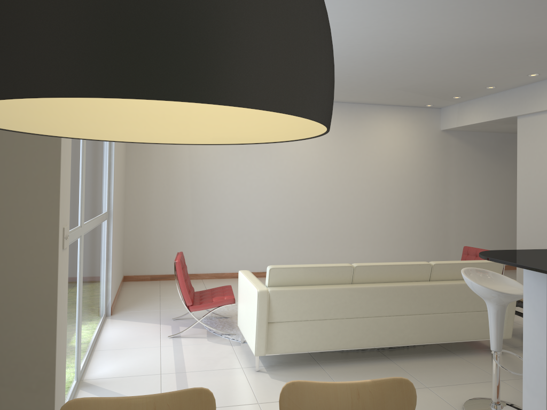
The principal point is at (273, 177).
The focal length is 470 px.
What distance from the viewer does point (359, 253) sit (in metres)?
8.79

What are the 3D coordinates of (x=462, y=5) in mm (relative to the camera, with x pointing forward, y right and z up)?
(4074, 1627, 1478)

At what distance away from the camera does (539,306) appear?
116 inches

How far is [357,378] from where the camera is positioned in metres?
4.00

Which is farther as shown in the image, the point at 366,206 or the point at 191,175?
the point at 366,206

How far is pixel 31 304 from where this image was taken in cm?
216

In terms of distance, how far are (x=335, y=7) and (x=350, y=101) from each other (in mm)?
4636

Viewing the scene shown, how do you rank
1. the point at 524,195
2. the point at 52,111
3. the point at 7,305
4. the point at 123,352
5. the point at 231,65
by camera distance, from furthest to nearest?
the point at 524,195
the point at 123,352
the point at 7,305
the point at 52,111
the point at 231,65

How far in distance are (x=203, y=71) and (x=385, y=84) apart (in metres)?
7.05

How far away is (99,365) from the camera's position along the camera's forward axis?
4.18 metres

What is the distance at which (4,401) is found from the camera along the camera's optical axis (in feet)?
6.97

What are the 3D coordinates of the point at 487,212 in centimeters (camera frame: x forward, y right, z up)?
(946, 429, -71)

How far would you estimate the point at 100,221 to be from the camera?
5003 millimetres

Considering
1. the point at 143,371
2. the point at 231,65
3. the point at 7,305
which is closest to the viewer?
the point at 231,65

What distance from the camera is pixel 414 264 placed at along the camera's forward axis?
436 cm

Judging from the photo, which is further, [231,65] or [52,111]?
[52,111]

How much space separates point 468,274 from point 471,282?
0.76 ft

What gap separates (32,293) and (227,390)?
207 cm

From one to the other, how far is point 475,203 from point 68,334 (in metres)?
8.17

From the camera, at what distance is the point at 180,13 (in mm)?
522

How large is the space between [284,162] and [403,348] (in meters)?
4.36

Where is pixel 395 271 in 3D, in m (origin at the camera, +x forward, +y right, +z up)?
(4.33, 1.11, -0.87)
